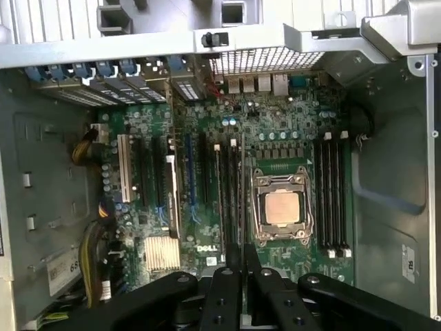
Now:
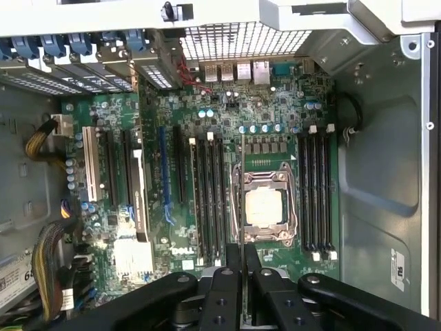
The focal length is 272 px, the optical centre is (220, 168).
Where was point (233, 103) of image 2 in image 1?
[253, 112]
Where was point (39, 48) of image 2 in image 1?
[92, 69]
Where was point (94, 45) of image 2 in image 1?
[138, 65]
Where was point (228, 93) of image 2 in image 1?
[249, 103]
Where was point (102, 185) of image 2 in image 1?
[134, 188]
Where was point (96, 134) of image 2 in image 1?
[129, 141]
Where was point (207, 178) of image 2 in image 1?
[229, 181]
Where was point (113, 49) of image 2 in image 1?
[154, 69]
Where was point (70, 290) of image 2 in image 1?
[108, 282]
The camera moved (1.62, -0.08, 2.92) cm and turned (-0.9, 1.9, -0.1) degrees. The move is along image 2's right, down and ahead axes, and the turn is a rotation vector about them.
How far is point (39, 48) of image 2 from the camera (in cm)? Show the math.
In image 1: (92, 69)
Lens distortion: small
Corrected for the turn = (92, 69) rotated by (0.9, -1.9, 0.1) degrees = (80, 62)
Disparity in x = 80 − 39 = 41 px
Pixels from centre = 80 − 220 = -140 px
Depth = (focal length × move right − pixels from centre × move ahead) ÷ disparity = (272 × 1.62 − (-140) × 2.92) ÷ 41 = (440.64 − (-408.8)) ÷ 41 = 849.44 ÷ 41 = 20.7 cm
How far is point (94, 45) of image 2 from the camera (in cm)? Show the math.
In image 1: (138, 65)
Lens distortion: small
Corrected for the turn = (138, 65) rotated by (0.9, -1.9, 0.1) degrees = (128, 59)
Disparity in x = 128 − 94 = 34 px
Pixels from centre = 128 − 220 = -92 px
Depth = (focal length × move right − pixels from centre × move ahead) ÷ disparity = (272 × 1.62 − (-92) × 2.92) ÷ 34 = (440.64 − (-268.64)) ÷ 34 = 709.28 ÷ 34 = 20.9 cm
